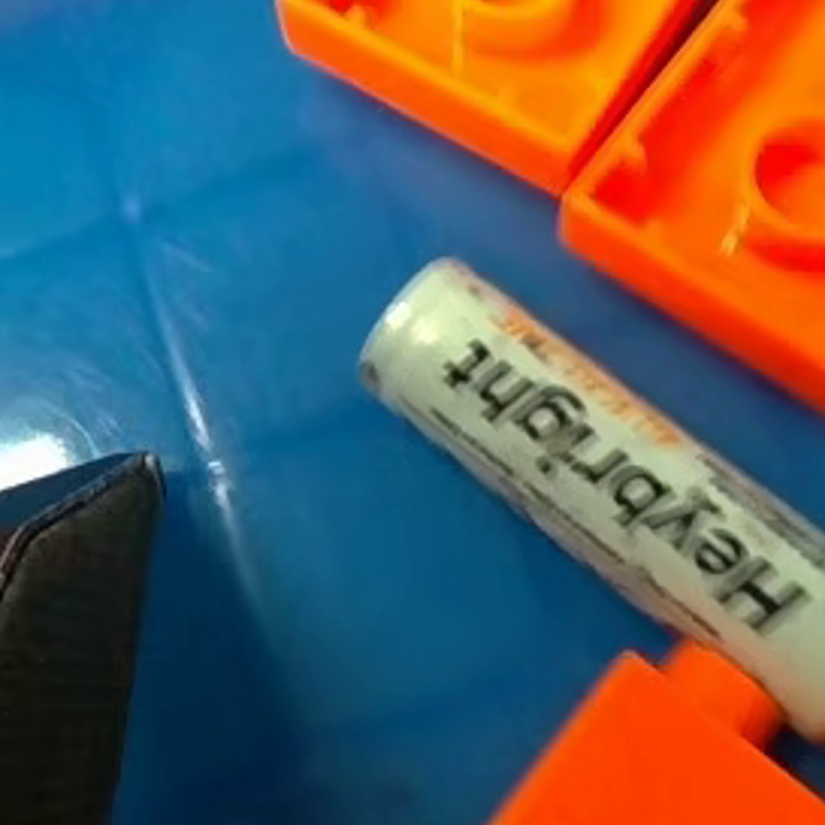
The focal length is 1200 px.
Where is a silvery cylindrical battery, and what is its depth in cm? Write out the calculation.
Location: (654, 509)
Opposite edges: (586, 564), (686, 436)
Apparent size = sqrt((686 - 586)^2 + (564 - 436)^2) = 162 px
Physical size: about 1.3 cm
Depth = focal length * physical size / apparent size = 1200 * 1.3 / 162 = 9.6 cm
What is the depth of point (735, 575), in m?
0.09
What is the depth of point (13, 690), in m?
0.07
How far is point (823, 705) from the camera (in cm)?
9.0
